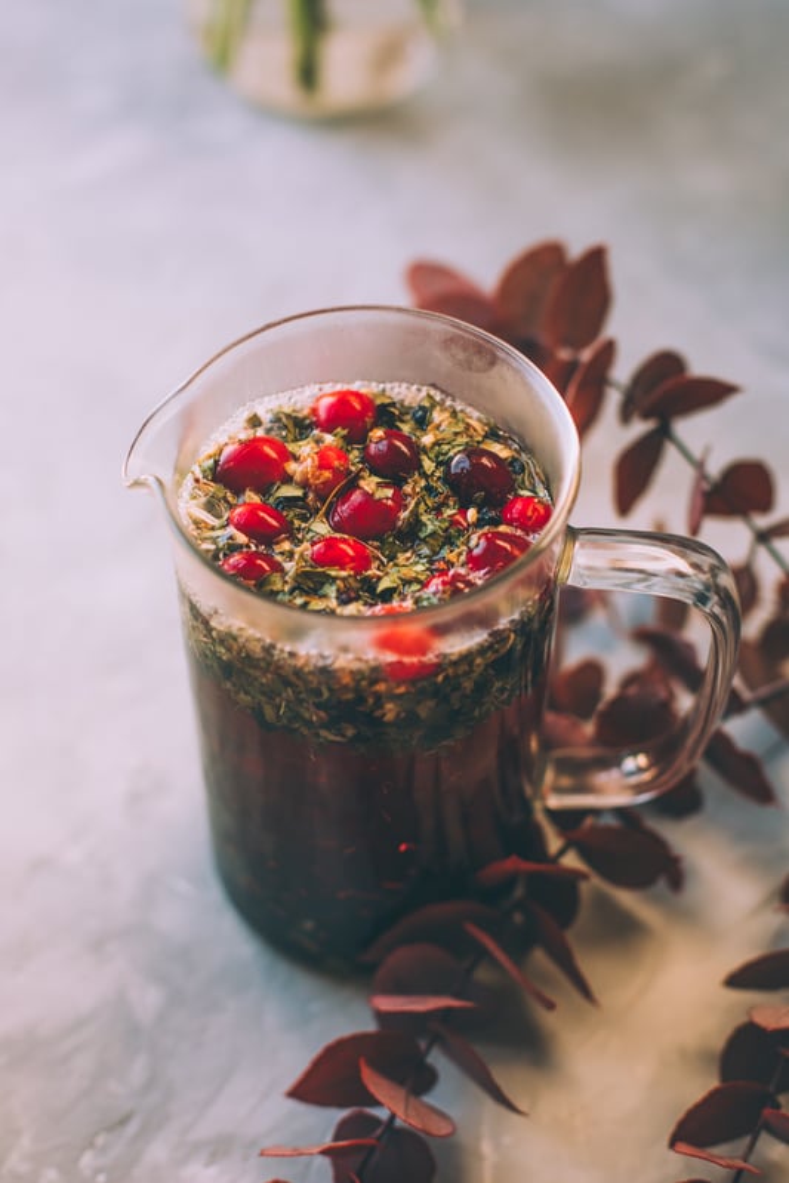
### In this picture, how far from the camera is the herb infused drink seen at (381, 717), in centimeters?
47.8 centimeters

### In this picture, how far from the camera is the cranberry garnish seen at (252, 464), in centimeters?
50.2 centimeters

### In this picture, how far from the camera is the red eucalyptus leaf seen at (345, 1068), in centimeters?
50.6 centimeters

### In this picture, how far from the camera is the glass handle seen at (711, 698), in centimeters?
52.1 centimeters

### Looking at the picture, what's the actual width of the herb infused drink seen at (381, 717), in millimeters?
81 millimeters

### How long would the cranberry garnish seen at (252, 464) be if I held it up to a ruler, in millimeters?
18 millimeters

